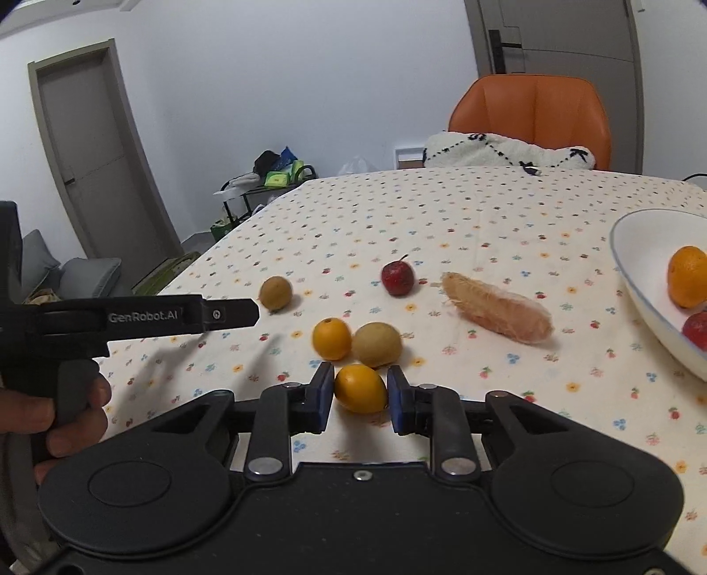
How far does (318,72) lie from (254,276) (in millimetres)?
1714

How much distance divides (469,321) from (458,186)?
0.266 meters

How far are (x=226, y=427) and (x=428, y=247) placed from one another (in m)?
0.246

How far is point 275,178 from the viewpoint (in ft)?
5.835

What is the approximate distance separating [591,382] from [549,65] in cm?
167.8

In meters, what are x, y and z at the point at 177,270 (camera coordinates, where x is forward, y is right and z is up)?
(2.266, -1.432, 0.167)

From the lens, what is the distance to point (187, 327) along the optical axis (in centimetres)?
15.2

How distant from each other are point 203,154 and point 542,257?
249.0 cm

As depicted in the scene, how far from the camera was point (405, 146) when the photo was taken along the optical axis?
5.426 feet

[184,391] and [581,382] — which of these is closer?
[581,382]

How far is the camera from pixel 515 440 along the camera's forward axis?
62 millimetres

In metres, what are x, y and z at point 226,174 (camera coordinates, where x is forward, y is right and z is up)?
(2.150, -0.993, 0.850)

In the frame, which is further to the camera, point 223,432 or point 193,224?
point 193,224

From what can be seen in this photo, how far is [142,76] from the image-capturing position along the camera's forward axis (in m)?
1.789

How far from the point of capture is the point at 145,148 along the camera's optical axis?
209.2 centimetres

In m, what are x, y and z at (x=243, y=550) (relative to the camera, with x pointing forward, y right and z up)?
(0.035, -0.018, -0.038)

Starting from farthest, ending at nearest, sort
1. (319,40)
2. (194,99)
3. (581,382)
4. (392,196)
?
(194,99) → (319,40) → (392,196) → (581,382)

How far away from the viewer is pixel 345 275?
279 mm

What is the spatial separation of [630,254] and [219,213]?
264.8 cm

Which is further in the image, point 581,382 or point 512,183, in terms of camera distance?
point 512,183

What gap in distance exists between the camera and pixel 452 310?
0.215 meters

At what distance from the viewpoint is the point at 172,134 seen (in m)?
2.063

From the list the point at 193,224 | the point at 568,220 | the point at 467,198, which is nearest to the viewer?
the point at 568,220
